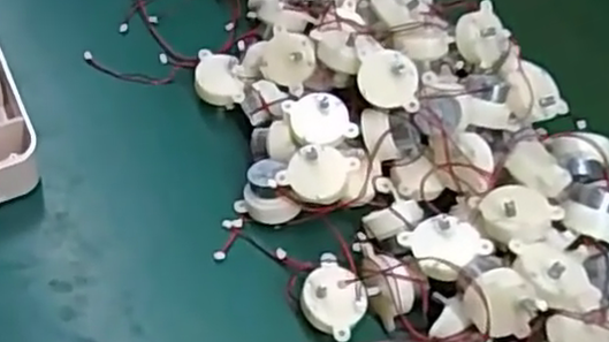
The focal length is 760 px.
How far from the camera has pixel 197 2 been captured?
0.53m

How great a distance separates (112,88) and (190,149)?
70mm

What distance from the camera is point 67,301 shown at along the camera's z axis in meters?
0.41

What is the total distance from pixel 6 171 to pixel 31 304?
0.246 ft

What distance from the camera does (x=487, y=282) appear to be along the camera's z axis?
1.305 ft

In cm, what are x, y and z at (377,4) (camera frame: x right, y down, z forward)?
(4.4, -10.4, 48.5)

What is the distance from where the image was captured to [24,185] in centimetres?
42.9

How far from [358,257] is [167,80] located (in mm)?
167

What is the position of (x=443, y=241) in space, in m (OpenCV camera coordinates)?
(0.068, 0.035, 0.424)

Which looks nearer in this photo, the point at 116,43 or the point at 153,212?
the point at 153,212

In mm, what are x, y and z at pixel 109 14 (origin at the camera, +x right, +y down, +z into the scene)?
(-136, -109, 515)

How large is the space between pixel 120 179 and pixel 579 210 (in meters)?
0.26

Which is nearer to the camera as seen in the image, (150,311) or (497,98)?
(150,311)

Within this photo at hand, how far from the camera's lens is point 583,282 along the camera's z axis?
423 mm

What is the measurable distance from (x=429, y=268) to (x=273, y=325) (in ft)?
0.28

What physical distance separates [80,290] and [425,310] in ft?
0.60

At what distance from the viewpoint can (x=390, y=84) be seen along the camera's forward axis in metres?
0.44

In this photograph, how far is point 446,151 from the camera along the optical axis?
0.45m

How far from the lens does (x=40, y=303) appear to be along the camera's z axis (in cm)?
40.6

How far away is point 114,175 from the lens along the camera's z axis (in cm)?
46.4
